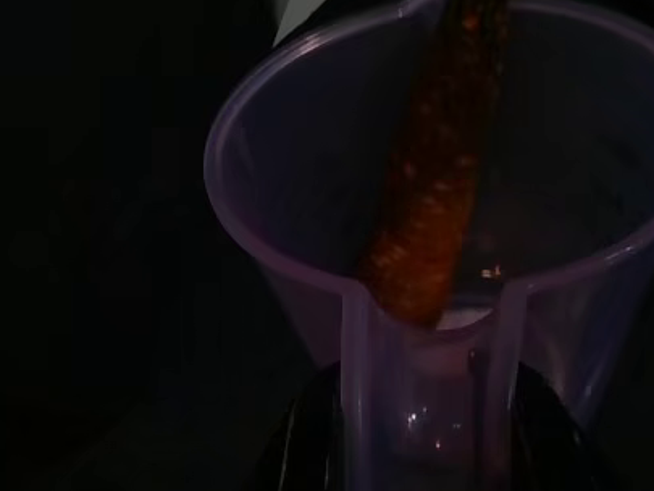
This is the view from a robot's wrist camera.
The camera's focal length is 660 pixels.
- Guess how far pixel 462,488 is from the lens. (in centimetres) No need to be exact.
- 9 centimetres
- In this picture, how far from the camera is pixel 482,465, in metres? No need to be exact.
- 0.09 metres
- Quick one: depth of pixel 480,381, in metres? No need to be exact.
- 0.09 metres
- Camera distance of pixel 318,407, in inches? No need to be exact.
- 4 inches
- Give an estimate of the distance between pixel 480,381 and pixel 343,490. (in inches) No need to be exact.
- 1 inch
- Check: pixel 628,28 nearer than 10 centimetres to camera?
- No
